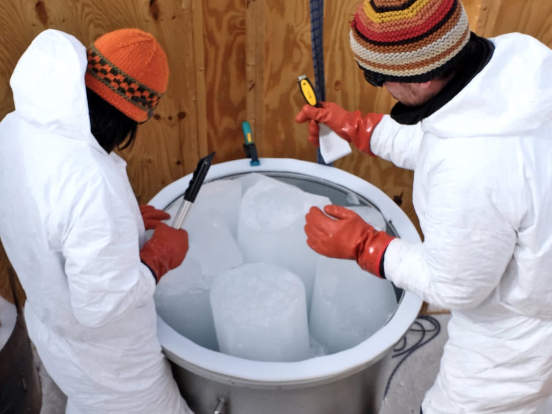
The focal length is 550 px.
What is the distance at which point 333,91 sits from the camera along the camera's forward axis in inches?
62.7

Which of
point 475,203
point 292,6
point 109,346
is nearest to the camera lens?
point 475,203

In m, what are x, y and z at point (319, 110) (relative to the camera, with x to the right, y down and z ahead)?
(0.11, -0.25, 1.43)

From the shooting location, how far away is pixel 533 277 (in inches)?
40.3

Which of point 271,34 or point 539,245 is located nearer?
point 539,245

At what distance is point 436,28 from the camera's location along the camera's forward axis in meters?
0.87

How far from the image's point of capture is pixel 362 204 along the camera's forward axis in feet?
4.90

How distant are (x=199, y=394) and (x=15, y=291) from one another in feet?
1.92

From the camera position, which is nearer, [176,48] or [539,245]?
[539,245]

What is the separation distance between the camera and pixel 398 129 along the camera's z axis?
137 cm

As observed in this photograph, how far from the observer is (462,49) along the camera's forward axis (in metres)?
0.92

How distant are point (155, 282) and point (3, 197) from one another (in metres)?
0.33

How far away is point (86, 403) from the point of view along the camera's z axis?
124 centimetres

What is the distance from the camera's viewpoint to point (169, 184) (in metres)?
1.50

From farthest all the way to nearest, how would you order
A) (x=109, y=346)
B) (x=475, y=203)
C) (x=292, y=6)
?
(x=292, y=6) → (x=109, y=346) → (x=475, y=203)

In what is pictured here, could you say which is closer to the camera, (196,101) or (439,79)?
(439,79)

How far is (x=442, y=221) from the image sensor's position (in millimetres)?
972

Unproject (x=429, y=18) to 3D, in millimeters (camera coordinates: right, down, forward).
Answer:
(238, -293, 865)

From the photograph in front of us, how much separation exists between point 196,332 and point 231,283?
6.9 inches

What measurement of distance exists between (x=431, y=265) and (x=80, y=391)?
810mm

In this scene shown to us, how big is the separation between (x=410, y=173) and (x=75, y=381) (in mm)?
1141

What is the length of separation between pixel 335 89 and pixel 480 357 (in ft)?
2.67

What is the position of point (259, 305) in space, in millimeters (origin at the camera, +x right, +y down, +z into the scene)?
(-37, 215, 1208)
